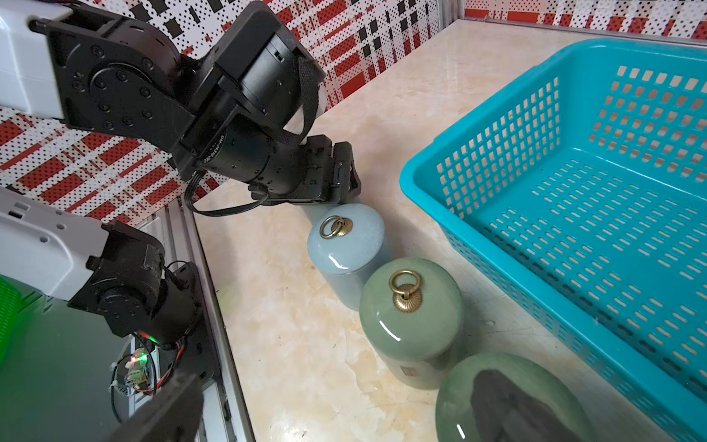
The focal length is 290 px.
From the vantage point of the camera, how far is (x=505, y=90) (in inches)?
12.91

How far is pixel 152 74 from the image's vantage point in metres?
0.188

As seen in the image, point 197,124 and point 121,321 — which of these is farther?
point 121,321

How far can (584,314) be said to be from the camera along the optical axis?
0.177 meters

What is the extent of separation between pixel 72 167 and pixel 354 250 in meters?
0.557

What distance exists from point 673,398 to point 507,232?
0.210 meters

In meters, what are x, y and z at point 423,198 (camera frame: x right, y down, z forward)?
(0.061, -0.018, 0.268)

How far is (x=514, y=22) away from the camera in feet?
2.192

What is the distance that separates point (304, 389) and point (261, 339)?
0.084m

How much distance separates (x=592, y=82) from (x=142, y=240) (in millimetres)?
516

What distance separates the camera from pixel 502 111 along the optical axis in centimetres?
32.2

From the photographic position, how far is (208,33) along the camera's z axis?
0.503 meters

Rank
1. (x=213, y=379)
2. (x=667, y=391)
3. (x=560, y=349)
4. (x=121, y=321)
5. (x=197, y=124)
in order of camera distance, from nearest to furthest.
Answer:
(x=667, y=391) < (x=197, y=124) < (x=560, y=349) < (x=121, y=321) < (x=213, y=379)

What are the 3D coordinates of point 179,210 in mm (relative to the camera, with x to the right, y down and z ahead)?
(-361, -20, 581)

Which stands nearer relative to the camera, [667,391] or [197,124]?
[667,391]

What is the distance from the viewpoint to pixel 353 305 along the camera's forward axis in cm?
32.6

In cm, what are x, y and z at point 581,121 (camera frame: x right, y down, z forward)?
(25.9, -10.5, 36.0)

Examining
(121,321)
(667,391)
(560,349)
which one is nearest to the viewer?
(667,391)

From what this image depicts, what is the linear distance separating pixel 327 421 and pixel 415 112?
0.479 m

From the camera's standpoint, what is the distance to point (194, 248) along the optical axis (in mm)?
490

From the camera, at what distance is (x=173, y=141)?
210 millimetres

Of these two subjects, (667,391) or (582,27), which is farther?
(582,27)

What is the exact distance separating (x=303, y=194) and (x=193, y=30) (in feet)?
1.273
